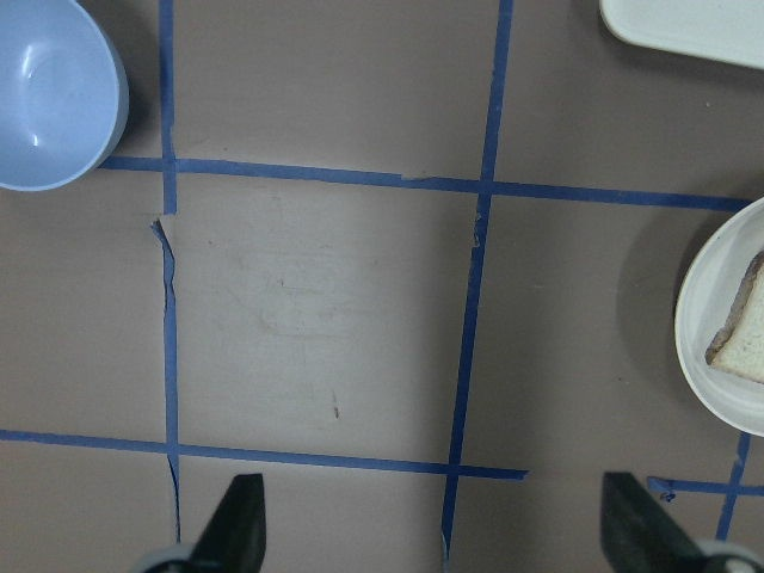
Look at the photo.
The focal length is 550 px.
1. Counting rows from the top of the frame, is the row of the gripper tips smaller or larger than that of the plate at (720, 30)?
larger
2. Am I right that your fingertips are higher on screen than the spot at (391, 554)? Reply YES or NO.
YES
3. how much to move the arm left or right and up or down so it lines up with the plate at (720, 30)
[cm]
right 22.3 cm, up 21.3 cm
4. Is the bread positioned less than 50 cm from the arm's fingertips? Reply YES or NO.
YES
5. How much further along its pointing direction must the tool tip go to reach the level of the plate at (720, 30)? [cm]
25.6 cm
